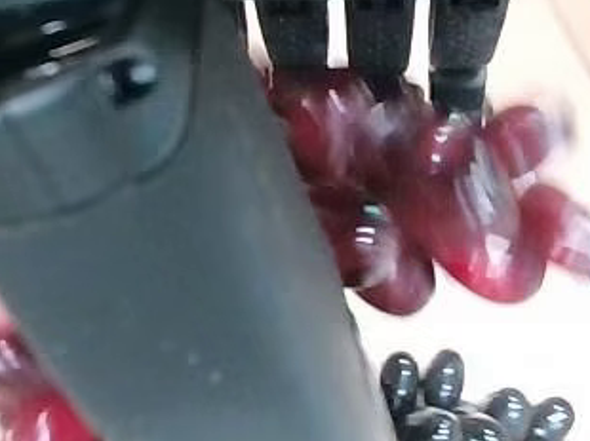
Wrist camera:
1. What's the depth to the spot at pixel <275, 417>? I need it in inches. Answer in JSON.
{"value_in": 2.8}
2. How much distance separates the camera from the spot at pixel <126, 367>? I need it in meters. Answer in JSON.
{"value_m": 0.063}
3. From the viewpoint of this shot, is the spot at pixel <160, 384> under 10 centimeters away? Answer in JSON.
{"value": true}
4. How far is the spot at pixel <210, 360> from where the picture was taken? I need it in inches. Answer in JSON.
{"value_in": 2.5}
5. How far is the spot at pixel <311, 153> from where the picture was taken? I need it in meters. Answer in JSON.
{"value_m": 0.109}
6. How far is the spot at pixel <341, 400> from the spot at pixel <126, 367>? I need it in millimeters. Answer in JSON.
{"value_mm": 29}
